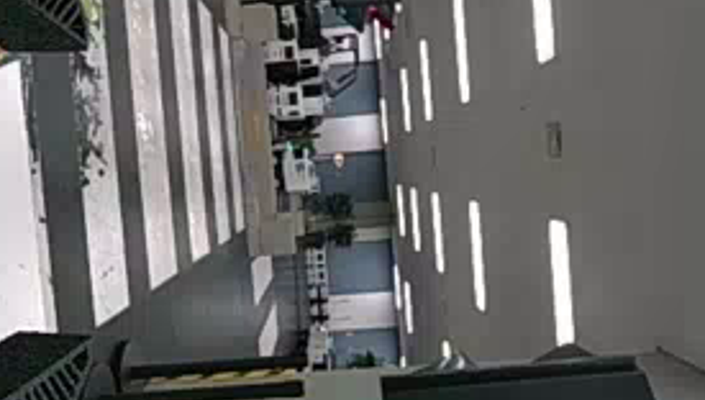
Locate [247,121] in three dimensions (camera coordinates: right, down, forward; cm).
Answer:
(-135.6, -100.3, 702.7)

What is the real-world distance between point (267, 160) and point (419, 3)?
367.6 cm

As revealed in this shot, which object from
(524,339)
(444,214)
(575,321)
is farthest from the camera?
(444,214)

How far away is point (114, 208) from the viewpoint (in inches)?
103.06

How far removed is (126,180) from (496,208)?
394.4 cm

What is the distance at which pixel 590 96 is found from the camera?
3.56 m

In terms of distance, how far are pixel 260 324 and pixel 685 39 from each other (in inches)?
219.89

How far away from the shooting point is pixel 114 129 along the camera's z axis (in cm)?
268.8

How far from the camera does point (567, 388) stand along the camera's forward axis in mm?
1579

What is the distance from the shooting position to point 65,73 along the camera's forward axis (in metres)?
2.20

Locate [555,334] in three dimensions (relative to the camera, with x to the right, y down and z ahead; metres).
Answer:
(1.534, 1.031, 4.460)

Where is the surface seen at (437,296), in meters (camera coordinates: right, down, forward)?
(1.338, 1.555, 9.241)

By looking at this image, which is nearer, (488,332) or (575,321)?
(575,321)

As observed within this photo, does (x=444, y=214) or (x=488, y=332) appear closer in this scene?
(x=488, y=332)

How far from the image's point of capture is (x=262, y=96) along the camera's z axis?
25.417 feet

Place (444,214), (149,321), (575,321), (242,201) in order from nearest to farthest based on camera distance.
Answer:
1. (149,321)
2. (575,321)
3. (242,201)
4. (444,214)

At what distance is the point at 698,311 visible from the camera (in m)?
2.71

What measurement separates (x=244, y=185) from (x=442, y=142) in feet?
9.82

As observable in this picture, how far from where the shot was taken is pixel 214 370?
2616 millimetres

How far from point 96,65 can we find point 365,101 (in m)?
10.42

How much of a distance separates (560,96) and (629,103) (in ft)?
2.90

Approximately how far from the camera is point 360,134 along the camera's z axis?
12.84m

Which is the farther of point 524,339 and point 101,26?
point 524,339
